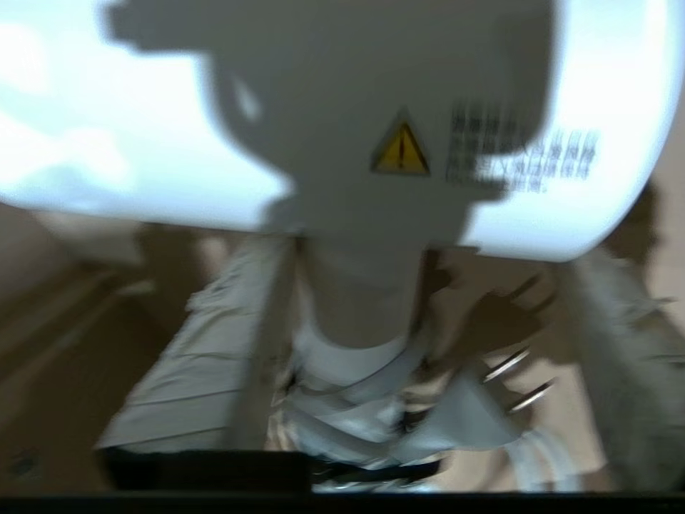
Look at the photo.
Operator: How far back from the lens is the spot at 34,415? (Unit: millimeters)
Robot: 158 mm.
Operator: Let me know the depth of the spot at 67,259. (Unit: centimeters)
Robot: Roughly 18.8 cm from the viewpoint.
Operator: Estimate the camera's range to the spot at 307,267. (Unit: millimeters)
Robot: About 117 mm from the camera.
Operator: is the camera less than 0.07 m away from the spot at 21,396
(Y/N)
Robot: N
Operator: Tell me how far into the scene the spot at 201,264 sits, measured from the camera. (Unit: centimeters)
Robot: Depth: 18.8 cm.
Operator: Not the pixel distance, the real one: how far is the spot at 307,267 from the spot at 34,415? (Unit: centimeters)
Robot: That's roughly 11.2 cm.
